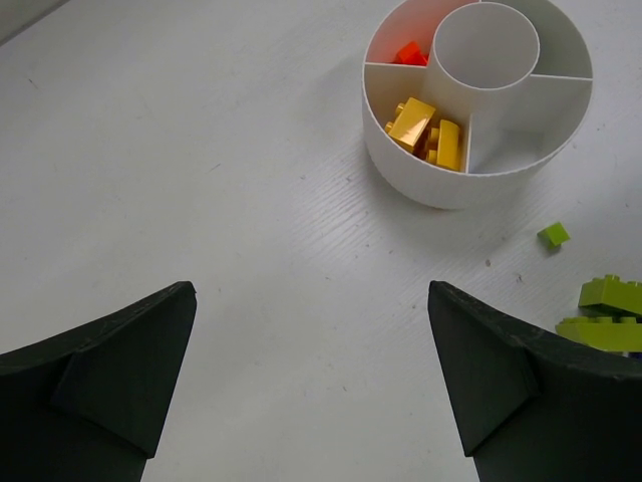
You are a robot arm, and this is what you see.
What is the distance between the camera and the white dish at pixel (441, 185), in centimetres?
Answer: About 26 centimetres.
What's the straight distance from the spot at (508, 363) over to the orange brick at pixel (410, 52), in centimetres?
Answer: Best guess: 30 centimetres.
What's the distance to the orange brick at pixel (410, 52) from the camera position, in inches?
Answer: Depth: 12 inches.
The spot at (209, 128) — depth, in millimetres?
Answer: It's 371 millimetres away.
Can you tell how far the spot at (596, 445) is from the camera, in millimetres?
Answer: 61 millimetres or so.
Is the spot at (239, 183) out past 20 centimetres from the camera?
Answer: Yep.
